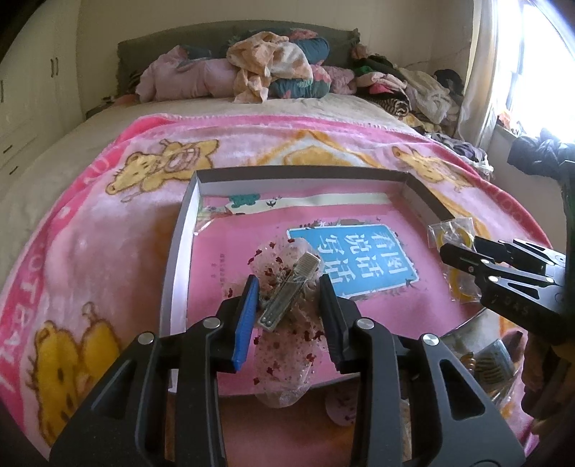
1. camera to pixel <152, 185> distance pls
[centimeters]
27.7
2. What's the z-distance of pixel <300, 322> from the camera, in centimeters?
10.7
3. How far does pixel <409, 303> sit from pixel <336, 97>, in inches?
49.9
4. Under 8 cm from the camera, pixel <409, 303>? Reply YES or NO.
NO
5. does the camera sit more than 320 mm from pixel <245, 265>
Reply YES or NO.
NO
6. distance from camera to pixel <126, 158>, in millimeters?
349
